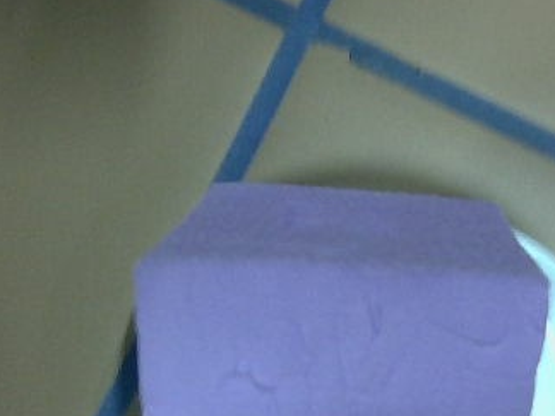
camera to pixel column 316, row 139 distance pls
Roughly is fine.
The depth is 29 centimetres.
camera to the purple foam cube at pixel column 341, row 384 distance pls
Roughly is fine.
The depth is 12 centimetres.
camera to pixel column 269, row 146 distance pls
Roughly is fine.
The depth is 28 centimetres.
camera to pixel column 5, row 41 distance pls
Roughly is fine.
The depth is 26 centimetres.
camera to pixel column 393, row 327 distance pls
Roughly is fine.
The depth is 12 centimetres.
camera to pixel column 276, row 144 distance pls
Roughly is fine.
The depth is 28 centimetres.
